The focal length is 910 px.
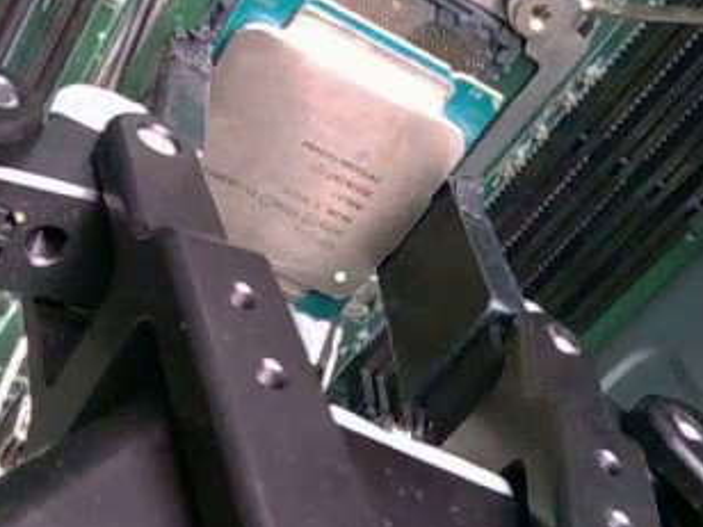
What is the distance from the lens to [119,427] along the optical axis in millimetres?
73

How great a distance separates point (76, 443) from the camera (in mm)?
71

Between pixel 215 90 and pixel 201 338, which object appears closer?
pixel 201 338

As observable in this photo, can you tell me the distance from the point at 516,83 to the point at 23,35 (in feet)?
0.303

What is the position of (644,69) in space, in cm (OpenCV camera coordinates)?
(5.3, -3.6, 17.0)

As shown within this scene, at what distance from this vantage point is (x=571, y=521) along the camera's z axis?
0.086m

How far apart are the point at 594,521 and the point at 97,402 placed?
0.049 m

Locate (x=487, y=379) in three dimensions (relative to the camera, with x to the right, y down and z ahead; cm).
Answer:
(1.7, 1.5, 12.2)

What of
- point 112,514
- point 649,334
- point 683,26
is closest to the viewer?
point 112,514

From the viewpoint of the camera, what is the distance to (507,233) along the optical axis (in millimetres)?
192

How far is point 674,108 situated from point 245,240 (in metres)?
0.086

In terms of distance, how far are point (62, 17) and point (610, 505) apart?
119 mm

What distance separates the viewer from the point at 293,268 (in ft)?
0.516

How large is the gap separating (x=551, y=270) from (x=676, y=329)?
0.030 meters

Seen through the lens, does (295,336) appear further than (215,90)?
No

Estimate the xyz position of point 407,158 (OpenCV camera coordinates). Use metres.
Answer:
(0.009, -0.017, 0.148)

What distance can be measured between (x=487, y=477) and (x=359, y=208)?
66mm

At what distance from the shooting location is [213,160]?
14.3cm

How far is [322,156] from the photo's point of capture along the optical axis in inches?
5.72

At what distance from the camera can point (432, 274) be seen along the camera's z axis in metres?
0.144

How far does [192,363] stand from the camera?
2.94 inches

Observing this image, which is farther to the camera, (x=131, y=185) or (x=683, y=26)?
(x=683, y=26)

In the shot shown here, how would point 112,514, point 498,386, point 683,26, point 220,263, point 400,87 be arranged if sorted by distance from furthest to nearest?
point 683,26 → point 400,87 → point 498,386 → point 220,263 → point 112,514
